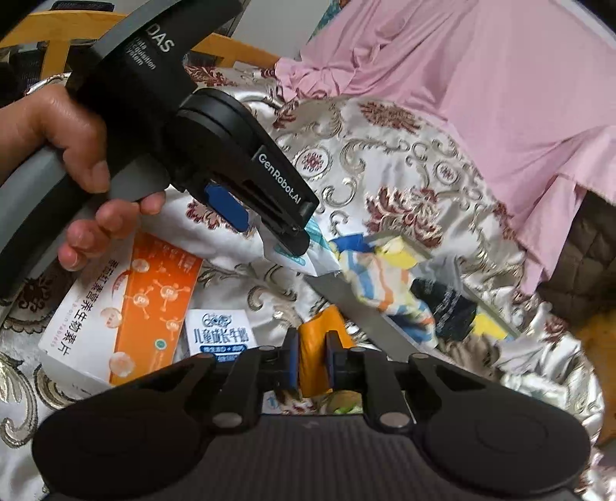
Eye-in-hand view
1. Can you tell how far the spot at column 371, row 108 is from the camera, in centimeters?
Roughly 62.8 cm
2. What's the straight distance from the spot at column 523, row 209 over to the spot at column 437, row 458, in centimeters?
Roughly 94.0 cm
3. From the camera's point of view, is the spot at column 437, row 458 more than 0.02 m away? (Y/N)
Y
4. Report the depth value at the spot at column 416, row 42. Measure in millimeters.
Roughly 755 mm
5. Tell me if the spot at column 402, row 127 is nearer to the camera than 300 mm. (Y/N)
N
